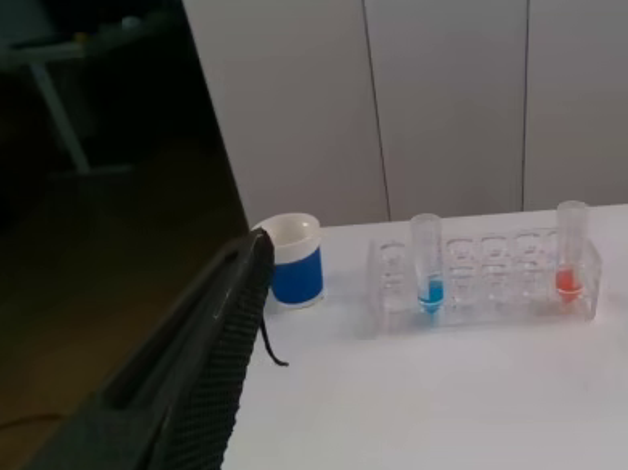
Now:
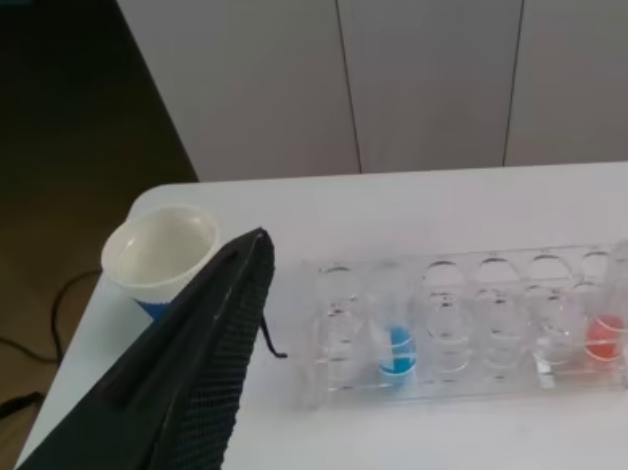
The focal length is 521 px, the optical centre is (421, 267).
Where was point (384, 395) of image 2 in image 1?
[423, 325]
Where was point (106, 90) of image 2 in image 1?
[186, 230]
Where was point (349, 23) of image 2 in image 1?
[391, 156]
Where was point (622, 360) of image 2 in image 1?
[580, 291]
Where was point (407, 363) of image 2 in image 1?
[438, 293]
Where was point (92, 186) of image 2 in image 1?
[169, 303]
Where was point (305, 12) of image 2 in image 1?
[358, 149]
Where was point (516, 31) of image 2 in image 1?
[521, 158]
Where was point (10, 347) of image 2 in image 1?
hidden
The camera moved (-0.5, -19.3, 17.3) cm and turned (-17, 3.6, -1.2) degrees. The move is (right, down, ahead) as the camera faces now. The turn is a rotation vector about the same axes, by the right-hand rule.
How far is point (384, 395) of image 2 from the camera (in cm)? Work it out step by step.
Match in image 1: (423, 325)
Lens distortion: small
Without the rotation = (423, 325) rotated by (17, -3.6, 1.2) degrees = (390, 169)
Parallax in y = 169 - 395 = -226 px
Pixels from centre = 169 - 267 = -98 px
Depth = (focal length · move down - pixels from centre · move ahead) / parallax = (521 · (-19.3) - (-98) · 17.3) / (-226) = (-10055.3 - (-1695.4)) / (-226) = -8359.9 / (-226) = 37.0 cm
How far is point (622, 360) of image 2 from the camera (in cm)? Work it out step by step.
Match in image 1: (580, 291)
Lens distortion: small
Without the rotation = (580, 291) rotated by (17, -3.6, 1.2) degrees = (550, 138)
Parallax in y = 138 - 360 = -222 px
Pixels from centre = 138 - 267 = -129 px
Depth = (focal length · move down - pixels from centre · move ahead) / parallax = (521 · (-19.3) - (-129) · 17.3) / (-222) = (-10055.3 - (-2231.7)) / (-222) = -7823.6 / (-222) = 35.2 cm
